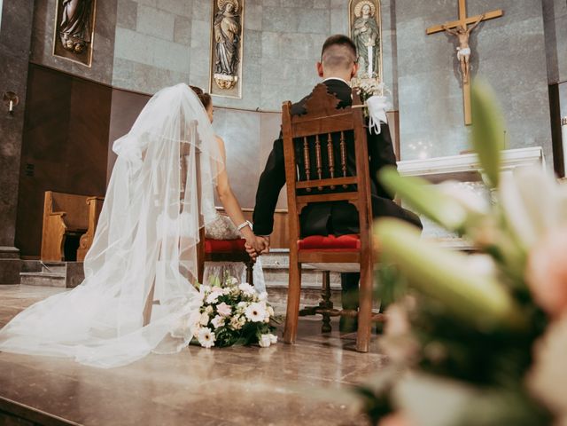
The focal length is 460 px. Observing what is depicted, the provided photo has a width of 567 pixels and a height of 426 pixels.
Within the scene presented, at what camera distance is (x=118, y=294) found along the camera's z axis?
2.74m

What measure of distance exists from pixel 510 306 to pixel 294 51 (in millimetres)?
10325

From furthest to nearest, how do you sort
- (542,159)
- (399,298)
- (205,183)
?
(542,159), (205,183), (399,298)

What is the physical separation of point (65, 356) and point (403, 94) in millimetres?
7545

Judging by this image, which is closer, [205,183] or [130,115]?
[205,183]

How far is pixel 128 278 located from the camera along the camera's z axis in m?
2.67

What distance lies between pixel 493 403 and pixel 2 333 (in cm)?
274

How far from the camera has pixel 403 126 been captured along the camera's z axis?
837cm

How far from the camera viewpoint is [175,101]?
9.54ft

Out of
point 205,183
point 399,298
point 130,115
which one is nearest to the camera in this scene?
point 399,298

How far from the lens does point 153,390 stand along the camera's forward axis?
165 centimetres

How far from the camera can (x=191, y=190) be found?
289 cm

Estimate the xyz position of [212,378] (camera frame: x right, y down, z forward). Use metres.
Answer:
(-0.28, 0.65, 1.83)

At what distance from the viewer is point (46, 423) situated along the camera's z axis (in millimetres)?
1358

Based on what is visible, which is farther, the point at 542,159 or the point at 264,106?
the point at 264,106

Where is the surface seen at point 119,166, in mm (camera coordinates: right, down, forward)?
(-1028, -291, 2902)

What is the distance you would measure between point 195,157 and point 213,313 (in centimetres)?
100

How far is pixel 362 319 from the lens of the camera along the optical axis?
2.39 meters

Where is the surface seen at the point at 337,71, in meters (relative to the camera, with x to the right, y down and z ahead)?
(0.35, -0.92, 3.01)

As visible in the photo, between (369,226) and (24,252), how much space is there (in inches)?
275

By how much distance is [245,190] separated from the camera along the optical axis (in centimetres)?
961

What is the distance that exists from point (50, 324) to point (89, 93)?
23.1 ft

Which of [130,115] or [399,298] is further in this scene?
[130,115]
